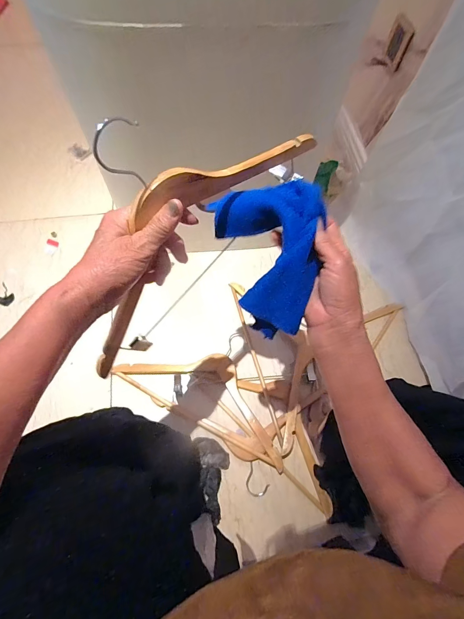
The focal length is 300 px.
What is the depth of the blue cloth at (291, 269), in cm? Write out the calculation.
Endpoints: (265, 187), (266, 338)
Actual size ≈ 16.7 cm
Size in the image = √((266 − 265)² + (338 − 187)²) = 151 px
Depth = focal length × actual size / size in the image = 300 × 16.7 / 151 = 33.2 cm
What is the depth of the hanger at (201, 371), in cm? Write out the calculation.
Endpoints: (117, 365), (283, 472)
Actual size ≈ 44.5 cm
Size in the image = √((283 − 117)² + (472 − 365)²) = 197 px
Depth = focal length × actual size / size in the image = 300 × 44.5 / 197 = 67.8 cm
